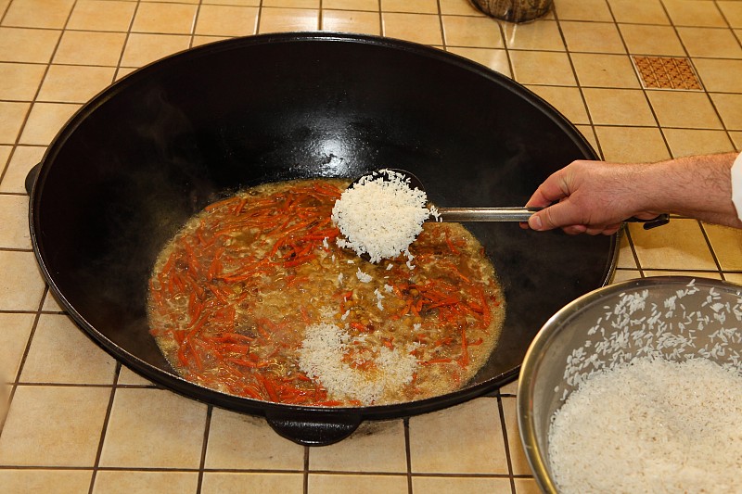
the metal spoon seen at column 496, row 212 long side	0.36 m
breadth of the black cast iron wok seen at column 299, row 135	0.72 m
Euclidean distance the metal spoon seen at column 496, row 212 to the black cast iron wok seen at column 299, row 135	0.38 m
true length of the pile of white rice seen at column 350, row 377	0.13 m
the black cast iron wok seen at column 299, row 135 vs the pile of white rice seen at column 350, row 377 farther	The black cast iron wok
